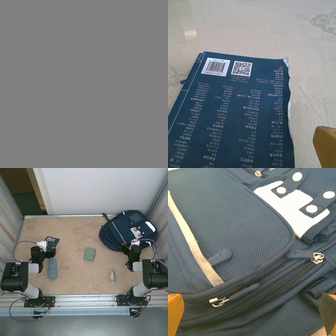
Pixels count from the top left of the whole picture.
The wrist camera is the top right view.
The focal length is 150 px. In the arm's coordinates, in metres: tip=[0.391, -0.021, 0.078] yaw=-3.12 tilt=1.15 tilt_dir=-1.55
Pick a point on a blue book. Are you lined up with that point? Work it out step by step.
Blue book: at (235, 119)
Spot straight below the gripper: (238, 156)
Offset right in the picture ~ -0.002 m
Offset up in the picture ~ 0.036 m
Picture right, in the arm's axes = (cos(yaw), sin(yaw)) = (cos(-3.12), sin(-3.12)) = (-1.000, -0.022)
Picture up, in the arm's axes = (-sin(yaw), cos(yaw)) = (0.022, -1.000)
Move = offset right * picture right + offset up * picture up = -0.002 * (-1.000, -0.022) + 0.036 * (0.022, -1.000) = (0.003, -0.036) m
Goal = tip + move = (0.391, -0.021) + (0.003, -0.036) = (0.394, -0.057) m
Length of the move = sqrt(0.003**2 + (-0.036)**2) = 0.036 m
Lined up (within 0.02 m)? 0.036 >= 0.02, so no
